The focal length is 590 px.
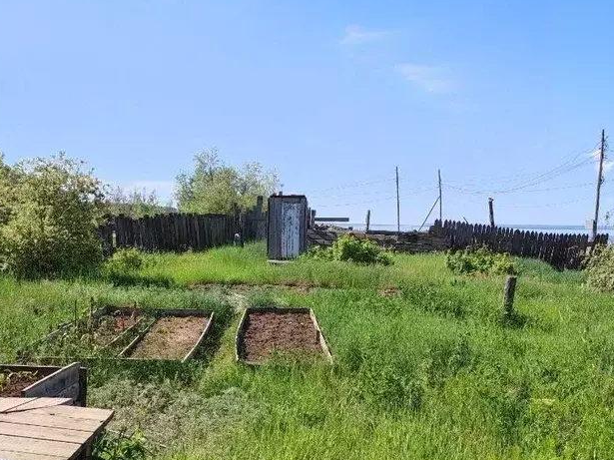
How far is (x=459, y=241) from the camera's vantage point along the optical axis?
23800mm

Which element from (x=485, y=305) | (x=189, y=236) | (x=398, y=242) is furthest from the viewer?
(x=398, y=242)

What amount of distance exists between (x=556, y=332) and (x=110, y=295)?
256 inches

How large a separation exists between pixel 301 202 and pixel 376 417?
47.3 feet

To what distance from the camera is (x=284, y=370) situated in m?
5.76

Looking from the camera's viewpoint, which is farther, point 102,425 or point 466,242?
point 466,242

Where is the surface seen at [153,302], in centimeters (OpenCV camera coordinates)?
(-237, 113, 897)

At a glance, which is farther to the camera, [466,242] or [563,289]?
[466,242]

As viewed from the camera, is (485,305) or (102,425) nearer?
(102,425)

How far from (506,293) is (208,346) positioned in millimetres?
4505

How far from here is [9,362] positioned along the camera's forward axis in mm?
5501

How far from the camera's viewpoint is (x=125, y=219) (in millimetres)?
17468

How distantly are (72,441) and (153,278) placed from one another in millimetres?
9586

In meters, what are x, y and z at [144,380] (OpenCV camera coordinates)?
(-1.57, 1.45, 5.57)

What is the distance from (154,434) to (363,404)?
5.76 ft

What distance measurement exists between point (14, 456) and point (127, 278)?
9.59 meters

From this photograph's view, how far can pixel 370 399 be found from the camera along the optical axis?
16.5 feet

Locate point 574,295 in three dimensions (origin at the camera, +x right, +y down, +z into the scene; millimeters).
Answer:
(5090, 1275, 11596)

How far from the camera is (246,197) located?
119 feet

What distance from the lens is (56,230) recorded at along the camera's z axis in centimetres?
1184

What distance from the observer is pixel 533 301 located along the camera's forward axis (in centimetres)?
1066

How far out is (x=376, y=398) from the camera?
198 inches

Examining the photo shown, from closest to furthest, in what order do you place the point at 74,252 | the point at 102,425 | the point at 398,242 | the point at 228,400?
the point at 102,425 → the point at 228,400 → the point at 74,252 → the point at 398,242
